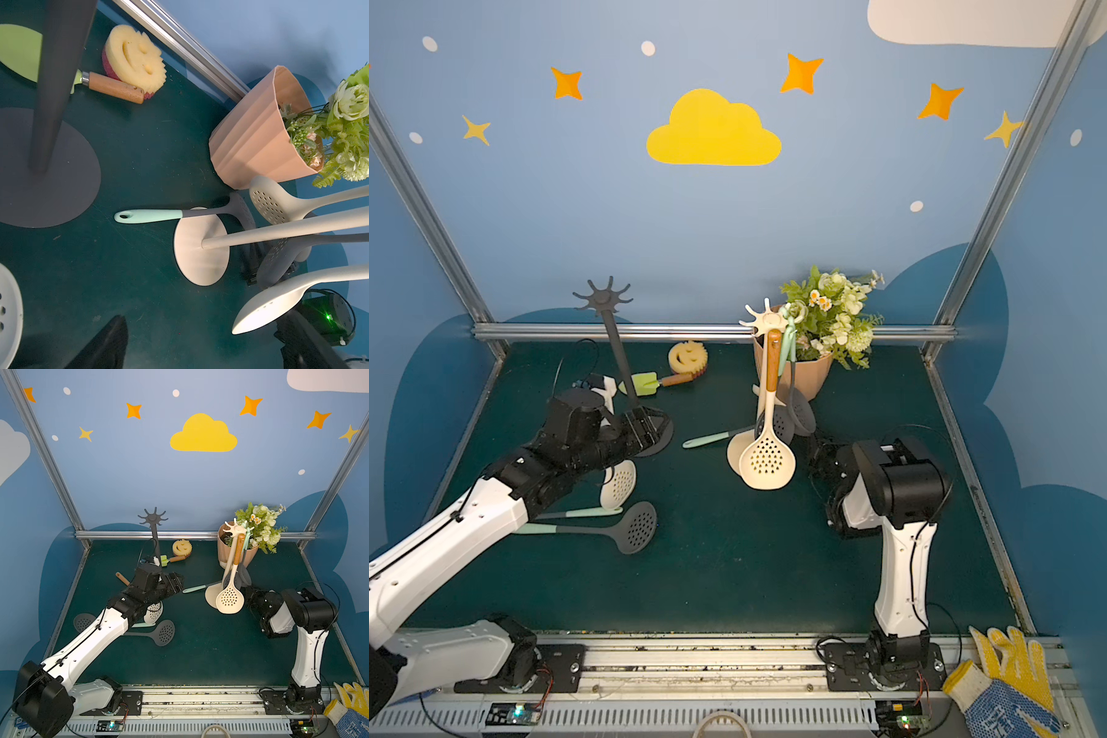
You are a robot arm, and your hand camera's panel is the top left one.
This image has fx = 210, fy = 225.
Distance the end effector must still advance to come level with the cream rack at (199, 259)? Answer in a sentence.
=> Along where the gripper points, the separation between its tips and the cream rack at (199, 259) is 229 mm.
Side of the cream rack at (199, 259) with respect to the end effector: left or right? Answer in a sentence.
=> To center on the cream rack at (199, 259), the arm must translate left.
